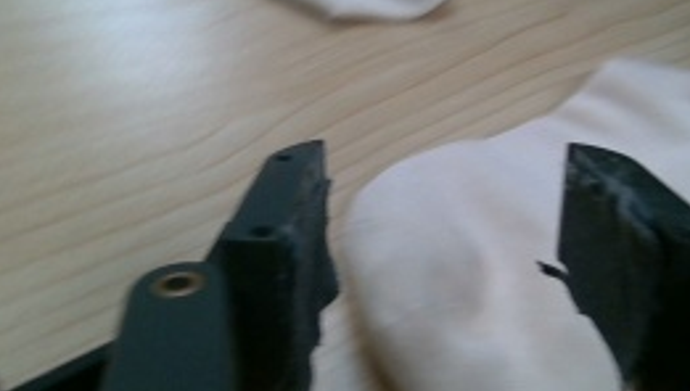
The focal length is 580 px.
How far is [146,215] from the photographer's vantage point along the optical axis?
15.1 centimetres

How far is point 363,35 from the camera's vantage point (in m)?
0.209

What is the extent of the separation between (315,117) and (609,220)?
112 millimetres

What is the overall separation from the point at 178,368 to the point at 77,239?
3.85 inches

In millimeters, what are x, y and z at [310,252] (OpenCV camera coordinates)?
(-5, 9, 88)

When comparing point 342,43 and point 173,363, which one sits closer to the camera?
point 173,363

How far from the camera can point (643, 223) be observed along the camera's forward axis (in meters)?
0.075

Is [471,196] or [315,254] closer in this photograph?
[315,254]

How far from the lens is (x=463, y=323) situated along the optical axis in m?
0.140

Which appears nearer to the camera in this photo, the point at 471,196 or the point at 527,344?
the point at 527,344

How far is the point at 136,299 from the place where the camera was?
0.071 metres

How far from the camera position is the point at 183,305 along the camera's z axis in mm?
69

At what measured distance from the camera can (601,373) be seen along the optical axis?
135 mm

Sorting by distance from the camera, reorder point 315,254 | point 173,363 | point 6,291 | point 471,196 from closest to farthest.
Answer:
point 173,363 → point 315,254 → point 6,291 → point 471,196

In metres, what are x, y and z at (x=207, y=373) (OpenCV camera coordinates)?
(-0.014, 0.018, 0.059)

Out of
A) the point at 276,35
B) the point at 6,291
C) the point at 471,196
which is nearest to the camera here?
the point at 6,291

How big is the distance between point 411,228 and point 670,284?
89mm

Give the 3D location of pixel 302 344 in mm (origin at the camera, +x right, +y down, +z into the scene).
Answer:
(-6, 21, 83)

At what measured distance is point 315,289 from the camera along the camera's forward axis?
9.1 centimetres

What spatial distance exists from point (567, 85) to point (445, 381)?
0.410ft

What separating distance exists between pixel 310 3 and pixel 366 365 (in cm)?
13.7

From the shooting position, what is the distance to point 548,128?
18.8cm

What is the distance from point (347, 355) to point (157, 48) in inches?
4.78
